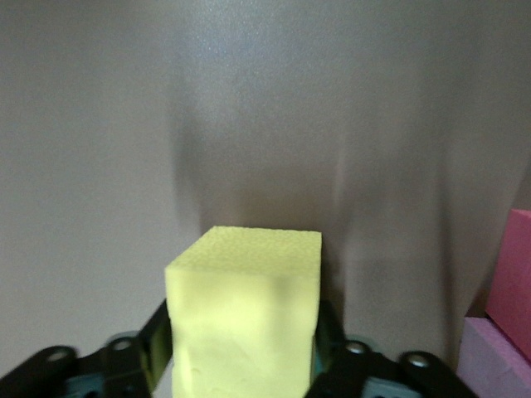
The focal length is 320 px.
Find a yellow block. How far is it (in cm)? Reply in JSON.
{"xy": [242, 289], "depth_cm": 12.3}
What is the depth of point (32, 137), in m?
0.175
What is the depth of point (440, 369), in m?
0.101
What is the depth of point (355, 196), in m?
0.168
